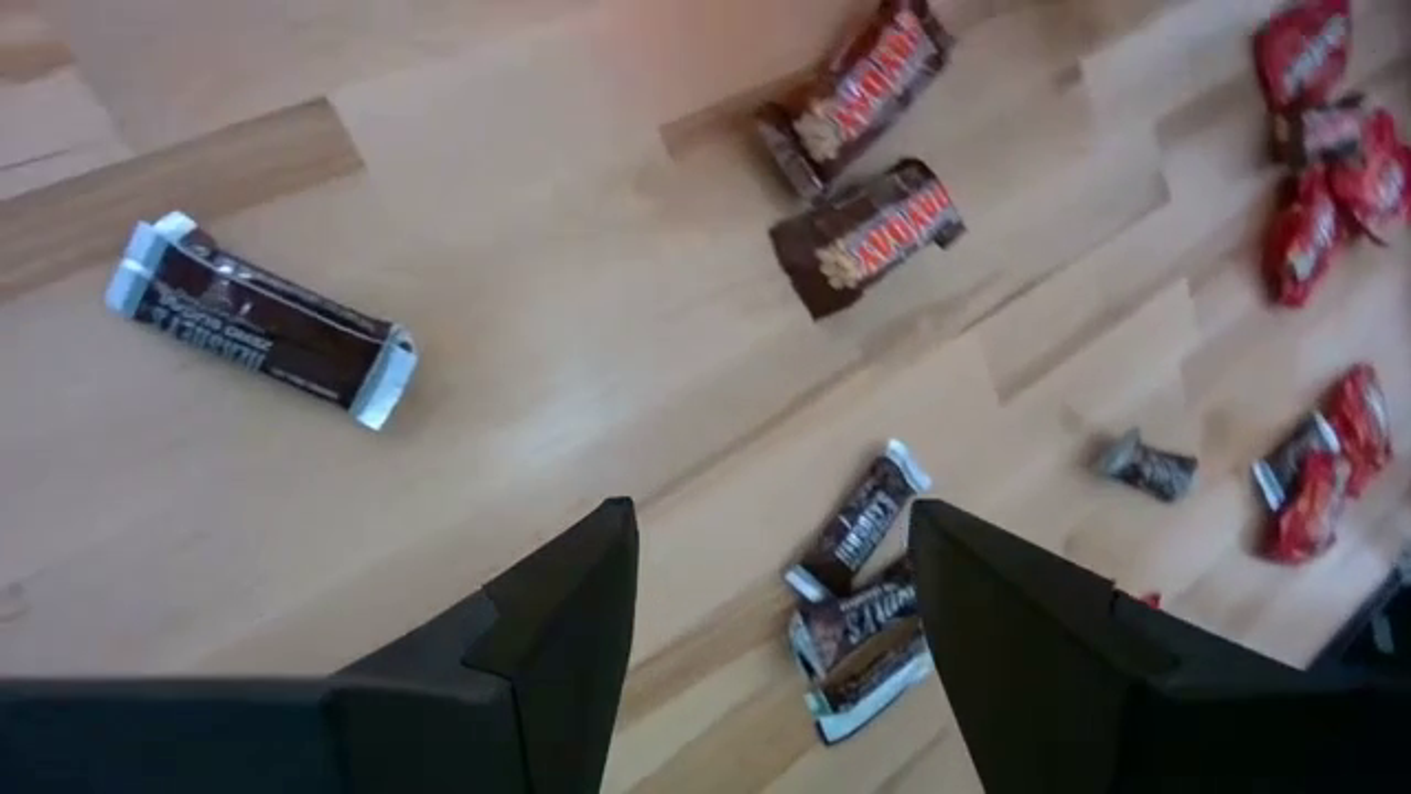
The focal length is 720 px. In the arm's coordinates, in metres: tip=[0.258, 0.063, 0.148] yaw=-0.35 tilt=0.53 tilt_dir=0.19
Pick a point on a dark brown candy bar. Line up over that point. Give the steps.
Dark brown candy bar: at (841, 245)
Where the gripper would land: (540, 426)
Gap right in the picture: about 0.111 m
Gap up in the picture: about 0.066 m
Picture right, in the arm's axes = (cos(yaw), sin(yaw)) = (cos(-0.35), sin(-0.35)) = (0.939, -0.343)
Picture up, in the arm's axes = (-sin(yaw), cos(yaw)) = (0.343, 0.939)
Move = gap right * picture right + gap up * picture up = 0.111 * (0.939, -0.343) + 0.066 * (0.343, 0.939) = (0.127, 0.024) m
Goal = tip + move = (0.258, 0.063) + (0.127, 0.024) = (0.385, 0.087) m
Length of the move = sqrt(0.127^2 + 0.024^2) = 0.129 m
Lined up to begin with (within 0.02 m)? 0.129 >= 0.02, so no
